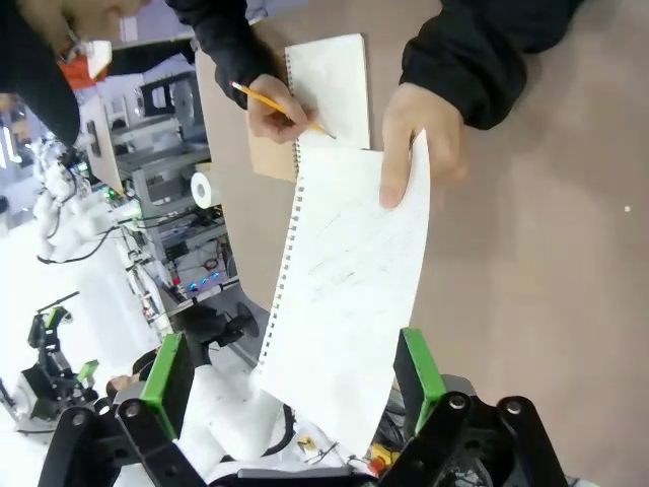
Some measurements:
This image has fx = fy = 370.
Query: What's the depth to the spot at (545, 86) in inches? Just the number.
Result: 10.2
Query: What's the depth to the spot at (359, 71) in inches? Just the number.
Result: 15.7
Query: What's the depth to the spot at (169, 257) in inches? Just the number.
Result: 93.2
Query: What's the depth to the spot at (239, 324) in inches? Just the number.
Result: 120.7
